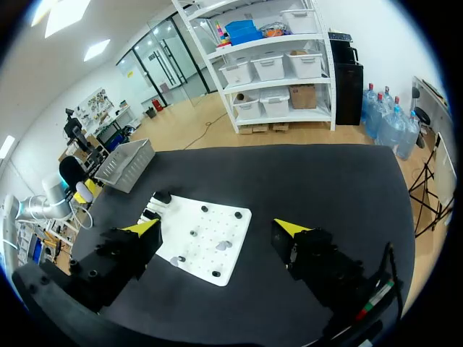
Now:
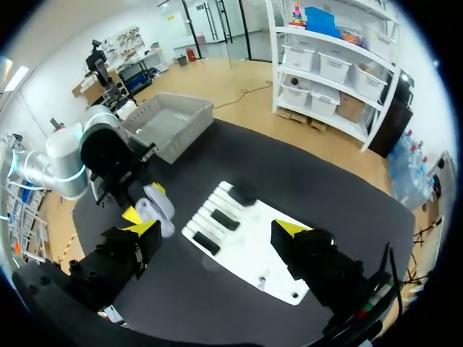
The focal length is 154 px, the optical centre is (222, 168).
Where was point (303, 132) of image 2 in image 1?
[268, 138]
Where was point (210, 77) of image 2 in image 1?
[177, 121]
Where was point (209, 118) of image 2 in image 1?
[150, 152]
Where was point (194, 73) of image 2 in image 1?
[163, 121]
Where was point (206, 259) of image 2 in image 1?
hidden
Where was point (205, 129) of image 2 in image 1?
[150, 160]
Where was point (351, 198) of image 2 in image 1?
[268, 165]
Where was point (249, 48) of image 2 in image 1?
[205, 82]
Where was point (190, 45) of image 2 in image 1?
[154, 96]
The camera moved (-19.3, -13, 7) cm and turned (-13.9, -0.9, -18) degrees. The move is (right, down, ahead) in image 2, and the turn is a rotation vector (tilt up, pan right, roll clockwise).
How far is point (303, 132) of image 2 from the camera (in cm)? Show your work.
Match in image 1: (268, 138)
Lens distortion: too large to triangulate
Depth by eye ≈ 139.4 cm
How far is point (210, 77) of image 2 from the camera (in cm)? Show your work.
Match in image 1: (177, 121)
Lens distortion: too large to triangulate
Depth by eye ≈ 251.4 cm
